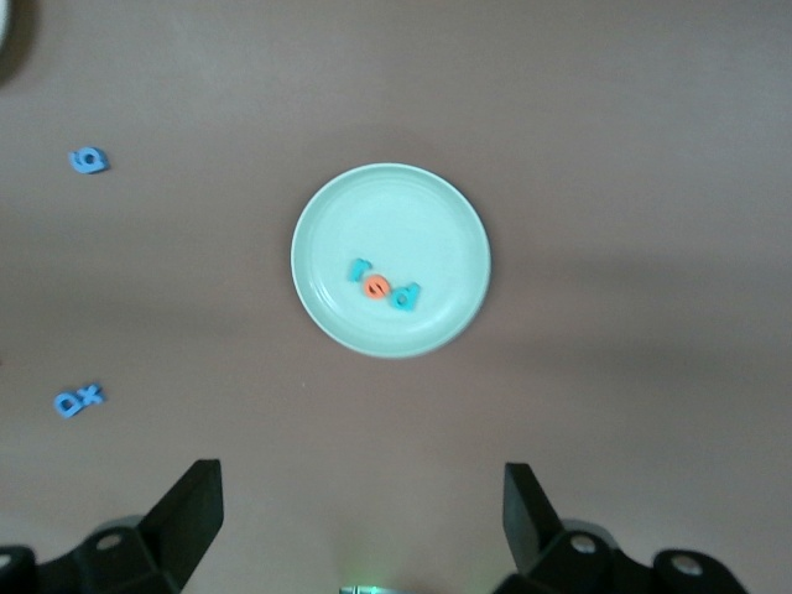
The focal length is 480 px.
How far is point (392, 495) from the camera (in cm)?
59.5
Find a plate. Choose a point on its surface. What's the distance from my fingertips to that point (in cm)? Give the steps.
Where the fingertips would meet: pixel (367, 473), depth: about 16.4 cm
Plate: pixel (391, 246), depth: about 49.3 cm
Forward = object depth - fingertip depth = 49.3 - 16.4 = 32.9 cm
Right of the fingertips: about 0.3 cm
Down from the fingertips: about -11.3 cm
Straight-line distance = sqrt(forward^2 + right^2 + down^2) = sqrt(32.9^2 + 0.3^2 + (-11.3)^2) = 34.8 cm
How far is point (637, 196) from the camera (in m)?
0.47
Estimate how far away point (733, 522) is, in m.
0.57
